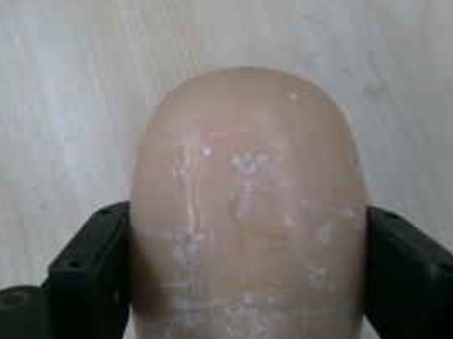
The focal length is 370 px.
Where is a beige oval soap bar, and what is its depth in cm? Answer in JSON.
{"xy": [248, 211], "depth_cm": 7.3}
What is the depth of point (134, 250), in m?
0.082
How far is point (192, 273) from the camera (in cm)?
7.4
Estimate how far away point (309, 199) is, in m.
0.075
